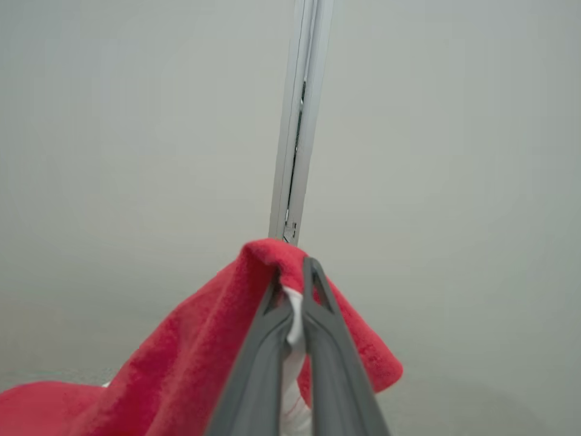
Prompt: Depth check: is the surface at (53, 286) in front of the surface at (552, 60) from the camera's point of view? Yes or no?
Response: No.

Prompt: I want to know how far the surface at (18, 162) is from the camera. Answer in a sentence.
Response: The surface at (18, 162) lies at roughly 0.685 m from the camera.

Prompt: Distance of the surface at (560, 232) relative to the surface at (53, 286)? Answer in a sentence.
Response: The estimated distance from the surface at (560, 232) to the surface at (53, 286) is 1.143 m.

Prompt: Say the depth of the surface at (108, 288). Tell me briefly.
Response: The surface at (108, 288) is at a depth of 0.723 m.

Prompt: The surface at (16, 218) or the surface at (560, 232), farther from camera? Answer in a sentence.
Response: In this photo, of the surface at (16, 218) and the surface at (560, 232), the more distant one is the surface at (16, 218).

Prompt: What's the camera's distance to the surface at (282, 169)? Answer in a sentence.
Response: The range from the camera to the surface at (282, 169) is 0.628 m.

